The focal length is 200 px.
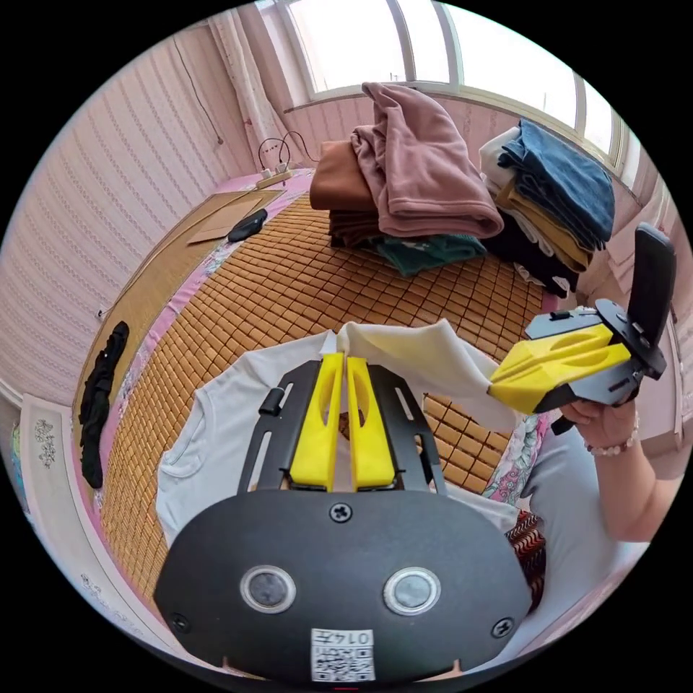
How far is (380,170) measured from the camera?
0.253 m

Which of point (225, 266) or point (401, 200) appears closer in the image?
point (401, 200)

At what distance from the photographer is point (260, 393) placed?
0.315 meters

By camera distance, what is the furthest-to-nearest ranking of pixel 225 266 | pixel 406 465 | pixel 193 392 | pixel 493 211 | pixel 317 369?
pixel 225 266, pixel 193 392, pixel 493 211, pixel 317 369, pixel 406 465

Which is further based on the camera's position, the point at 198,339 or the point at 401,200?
the point at 198,339

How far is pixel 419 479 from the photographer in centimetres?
5.8

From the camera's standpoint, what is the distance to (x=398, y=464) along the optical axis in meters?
0.063

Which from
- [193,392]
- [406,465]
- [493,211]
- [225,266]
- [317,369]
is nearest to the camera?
[406,465]

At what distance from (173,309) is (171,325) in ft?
0.220

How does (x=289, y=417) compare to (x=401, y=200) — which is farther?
(x=401, y=200)

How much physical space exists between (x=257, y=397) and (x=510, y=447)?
410mm

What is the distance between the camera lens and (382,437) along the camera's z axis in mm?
73

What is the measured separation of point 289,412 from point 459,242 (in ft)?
1.343

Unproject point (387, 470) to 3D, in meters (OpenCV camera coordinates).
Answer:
(0.013, 0.040, 0.062)

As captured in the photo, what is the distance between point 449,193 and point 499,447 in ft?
1.230

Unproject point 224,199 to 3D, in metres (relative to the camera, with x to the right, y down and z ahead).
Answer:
(-0.673, -0.822, 0.778)

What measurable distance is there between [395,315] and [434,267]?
14.3 centimetres

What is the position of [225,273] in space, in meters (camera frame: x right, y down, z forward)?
(-0.347, -0.222, 0.479)

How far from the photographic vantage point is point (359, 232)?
1.062 ft

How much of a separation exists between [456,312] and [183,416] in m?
0.573

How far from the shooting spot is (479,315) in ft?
1.025

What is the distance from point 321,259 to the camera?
424 mm

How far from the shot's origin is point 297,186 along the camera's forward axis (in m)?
0.640
